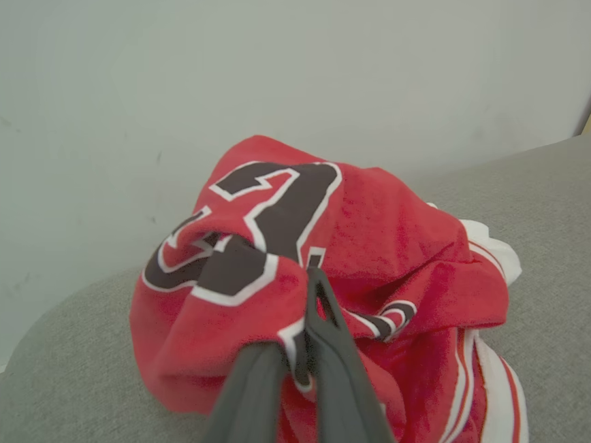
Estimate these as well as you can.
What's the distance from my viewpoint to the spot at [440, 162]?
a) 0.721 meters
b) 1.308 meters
a) 0.721 meters
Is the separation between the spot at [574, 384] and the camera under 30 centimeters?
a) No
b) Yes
b) Yes
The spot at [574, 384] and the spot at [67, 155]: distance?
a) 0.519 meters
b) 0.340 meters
a) 0.519 meters
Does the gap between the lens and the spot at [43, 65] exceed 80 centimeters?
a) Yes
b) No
b) No
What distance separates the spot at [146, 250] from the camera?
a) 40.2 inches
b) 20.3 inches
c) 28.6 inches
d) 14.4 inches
b) 20.3 inches
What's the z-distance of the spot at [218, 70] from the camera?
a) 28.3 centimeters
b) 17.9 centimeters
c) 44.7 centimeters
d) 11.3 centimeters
c) 44.7 centimeters
